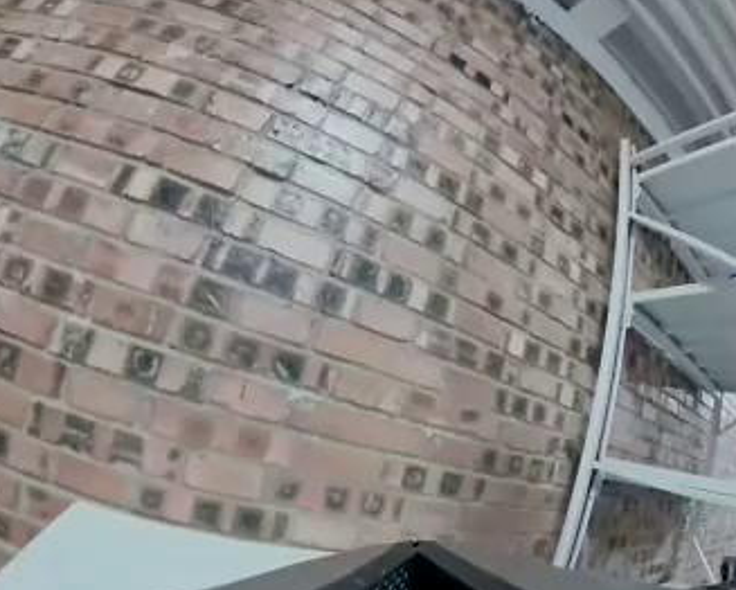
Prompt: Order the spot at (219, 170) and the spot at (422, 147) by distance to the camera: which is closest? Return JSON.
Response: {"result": "spot at (219, 170)"}

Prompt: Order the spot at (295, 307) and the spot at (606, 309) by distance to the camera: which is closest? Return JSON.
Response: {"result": "spot at (295, 307)"}

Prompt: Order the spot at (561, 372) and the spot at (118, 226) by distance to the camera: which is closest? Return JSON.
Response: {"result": "spot at (118, 226)"}

